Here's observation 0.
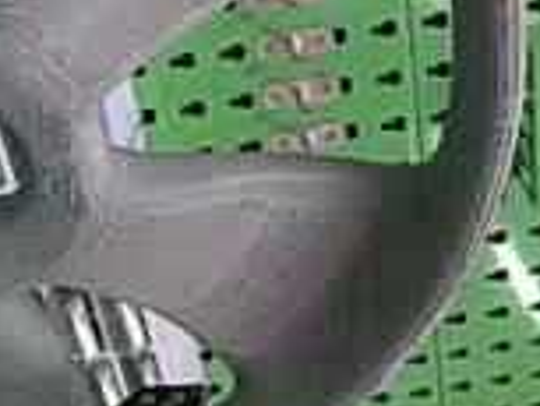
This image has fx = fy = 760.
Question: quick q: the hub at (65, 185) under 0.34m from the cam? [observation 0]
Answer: Yep

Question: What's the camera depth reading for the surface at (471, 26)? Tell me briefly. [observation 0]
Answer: 0.190m, roughly.

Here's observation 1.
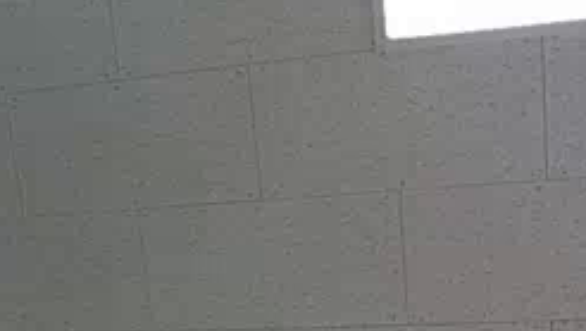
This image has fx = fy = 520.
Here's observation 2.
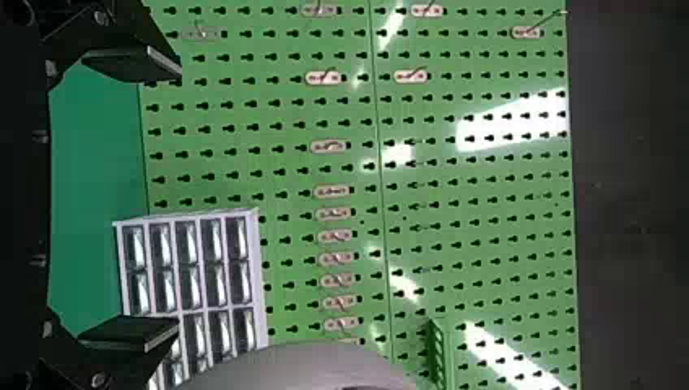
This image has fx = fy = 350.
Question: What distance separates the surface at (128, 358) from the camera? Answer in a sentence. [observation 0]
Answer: That's 0.707m.

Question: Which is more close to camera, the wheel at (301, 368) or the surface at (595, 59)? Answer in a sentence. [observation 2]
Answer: The wheel at (301, 368) is in front.

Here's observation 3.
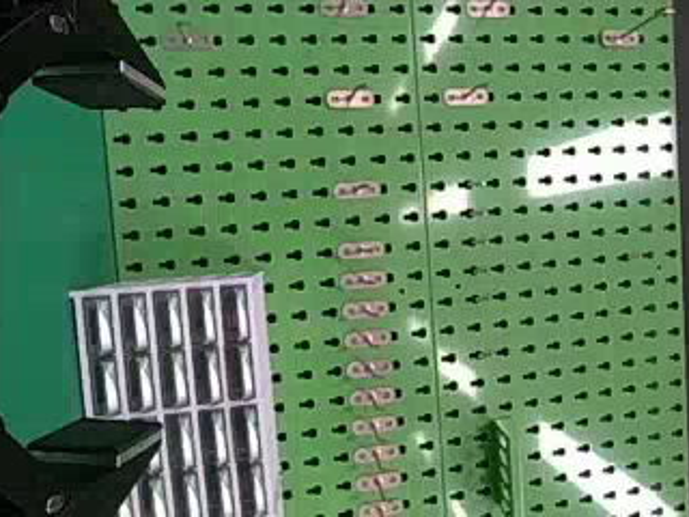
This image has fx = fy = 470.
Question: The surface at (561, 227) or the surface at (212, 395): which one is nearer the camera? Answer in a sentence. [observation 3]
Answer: The surface at (212, 395) is closer to the camera.

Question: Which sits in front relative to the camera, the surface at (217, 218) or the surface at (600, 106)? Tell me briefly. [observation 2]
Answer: The surface at (217, 218), by the look of it.

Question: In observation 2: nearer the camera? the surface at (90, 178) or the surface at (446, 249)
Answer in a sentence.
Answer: The surface at (90, 178) is the nearer one.

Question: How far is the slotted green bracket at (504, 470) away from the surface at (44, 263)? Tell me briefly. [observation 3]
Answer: ~0.739m

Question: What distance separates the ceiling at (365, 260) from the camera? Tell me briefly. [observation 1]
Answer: 1.118m.

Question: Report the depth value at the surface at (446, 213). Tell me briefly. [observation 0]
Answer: Looks like 0.222m.

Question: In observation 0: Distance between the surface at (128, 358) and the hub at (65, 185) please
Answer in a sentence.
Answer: They're about 0.548m apart.

